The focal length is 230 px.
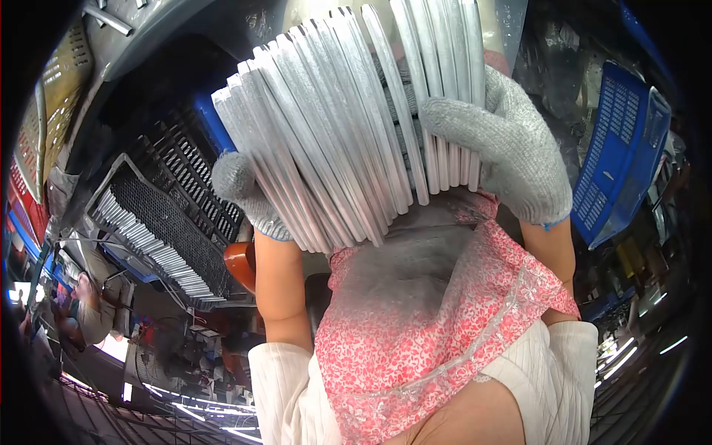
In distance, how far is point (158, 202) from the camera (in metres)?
0.462

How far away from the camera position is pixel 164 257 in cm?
53.0

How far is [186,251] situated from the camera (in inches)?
21.86

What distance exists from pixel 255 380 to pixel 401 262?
8.31 inches

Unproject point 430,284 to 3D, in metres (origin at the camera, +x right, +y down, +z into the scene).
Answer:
(0.063, 0.045, 0.180)

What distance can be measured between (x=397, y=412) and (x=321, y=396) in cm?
6.6

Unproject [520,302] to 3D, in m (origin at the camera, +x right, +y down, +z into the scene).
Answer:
(0.127, 0.056, 0.136)

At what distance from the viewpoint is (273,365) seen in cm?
20.4

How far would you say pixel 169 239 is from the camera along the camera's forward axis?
1.627 ft

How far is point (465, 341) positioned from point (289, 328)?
0.233 meters

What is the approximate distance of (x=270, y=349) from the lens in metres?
0.219

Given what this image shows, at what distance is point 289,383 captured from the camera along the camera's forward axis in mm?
190

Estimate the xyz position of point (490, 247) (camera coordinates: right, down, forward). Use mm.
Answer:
(123, 15, 181)

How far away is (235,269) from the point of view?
1.085 feet

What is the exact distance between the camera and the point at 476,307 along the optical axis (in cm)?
14.1

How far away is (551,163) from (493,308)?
0.109 m
